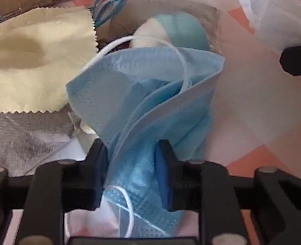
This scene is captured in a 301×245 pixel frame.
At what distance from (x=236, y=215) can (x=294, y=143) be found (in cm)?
13.0

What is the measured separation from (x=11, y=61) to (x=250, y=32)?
178 mm

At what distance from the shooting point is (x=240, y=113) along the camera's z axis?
20.0 cm

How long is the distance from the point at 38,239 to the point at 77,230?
0.09 m

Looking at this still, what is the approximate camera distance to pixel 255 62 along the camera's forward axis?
22.6 cm

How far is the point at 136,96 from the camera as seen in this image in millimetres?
142

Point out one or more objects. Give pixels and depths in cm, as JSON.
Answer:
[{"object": "grey napped cloth", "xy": [4, 143], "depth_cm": 15.1}]

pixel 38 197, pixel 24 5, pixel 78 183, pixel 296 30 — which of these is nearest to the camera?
pixel 38 197

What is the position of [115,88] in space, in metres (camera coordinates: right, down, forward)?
(-0.015, -0.014, 0.137)

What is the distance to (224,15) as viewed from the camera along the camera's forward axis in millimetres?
257

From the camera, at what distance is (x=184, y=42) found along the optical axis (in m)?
0.18

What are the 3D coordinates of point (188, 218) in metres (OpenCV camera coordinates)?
(0.018, 0.047, 0.156)

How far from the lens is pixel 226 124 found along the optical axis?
19.5 cm

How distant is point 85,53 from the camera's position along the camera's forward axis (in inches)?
6.54

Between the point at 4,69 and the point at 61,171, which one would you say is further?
the point at 4,69

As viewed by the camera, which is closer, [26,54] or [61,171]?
[61,171]

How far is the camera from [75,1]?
25.8 cm

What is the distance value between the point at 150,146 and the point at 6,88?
0.08m
